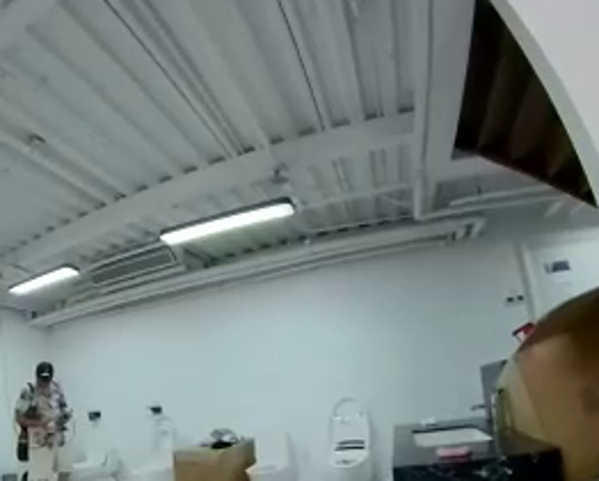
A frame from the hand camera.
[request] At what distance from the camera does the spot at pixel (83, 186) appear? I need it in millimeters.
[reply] 2699 mm
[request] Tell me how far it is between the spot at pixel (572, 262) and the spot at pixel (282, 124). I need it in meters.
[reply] 3.333 m
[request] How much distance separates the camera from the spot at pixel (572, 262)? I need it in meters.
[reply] 3.310 m
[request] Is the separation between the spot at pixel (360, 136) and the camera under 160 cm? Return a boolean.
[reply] false
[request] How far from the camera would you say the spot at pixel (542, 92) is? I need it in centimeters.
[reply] 188.1 cm
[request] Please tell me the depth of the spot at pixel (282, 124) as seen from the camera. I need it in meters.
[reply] 2.560 m
